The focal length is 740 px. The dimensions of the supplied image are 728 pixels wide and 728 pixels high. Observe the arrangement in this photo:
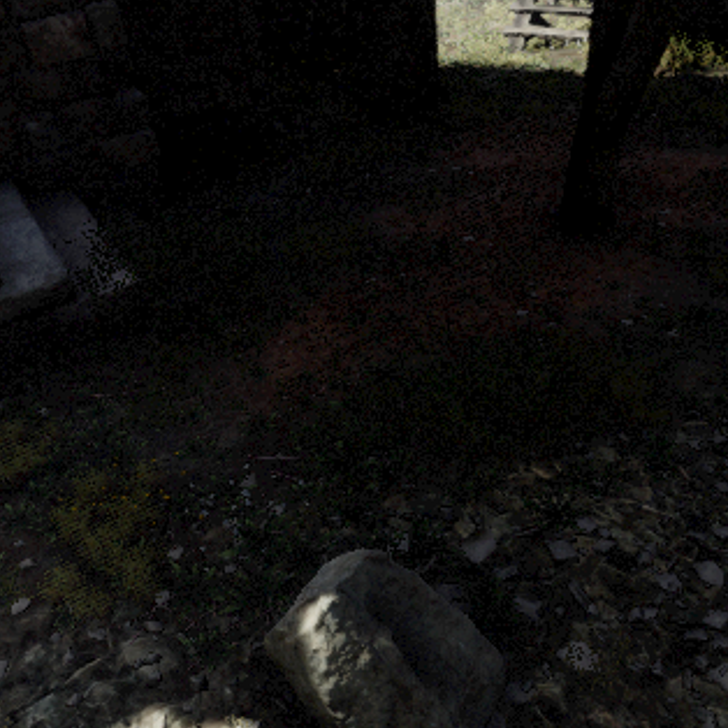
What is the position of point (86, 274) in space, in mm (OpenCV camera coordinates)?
(-2439, -760, 6744)

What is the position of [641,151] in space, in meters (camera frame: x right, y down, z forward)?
(3.54, -2.66, 9.50)

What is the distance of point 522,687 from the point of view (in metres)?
3.59

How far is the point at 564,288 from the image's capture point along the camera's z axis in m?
6.85

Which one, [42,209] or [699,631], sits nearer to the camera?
[699,631]

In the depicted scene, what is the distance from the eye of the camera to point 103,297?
6717 mm

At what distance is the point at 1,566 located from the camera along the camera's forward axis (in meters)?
4.62

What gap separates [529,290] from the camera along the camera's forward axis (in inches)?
270

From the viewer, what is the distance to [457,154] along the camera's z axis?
32.9 ft

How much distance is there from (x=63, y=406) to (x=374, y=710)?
13.4 feet

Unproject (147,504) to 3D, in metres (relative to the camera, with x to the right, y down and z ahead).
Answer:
(-1.43, 0.95, 4.93)

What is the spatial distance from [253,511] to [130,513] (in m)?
0.77

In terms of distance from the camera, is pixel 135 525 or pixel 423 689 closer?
pixel 423 689

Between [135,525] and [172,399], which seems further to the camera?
[172,399]

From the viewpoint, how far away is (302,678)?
10.4 feet

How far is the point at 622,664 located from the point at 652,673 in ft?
0.50

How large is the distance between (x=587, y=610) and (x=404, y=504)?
1.35 m

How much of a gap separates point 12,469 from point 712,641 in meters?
4.65

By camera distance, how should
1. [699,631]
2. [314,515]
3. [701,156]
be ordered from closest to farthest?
[699,631], [314,515], [701,156]

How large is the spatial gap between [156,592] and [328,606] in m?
1.64

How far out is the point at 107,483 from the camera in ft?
16.8

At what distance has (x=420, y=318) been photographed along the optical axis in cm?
668

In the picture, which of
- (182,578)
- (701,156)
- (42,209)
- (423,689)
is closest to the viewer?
(423,689)
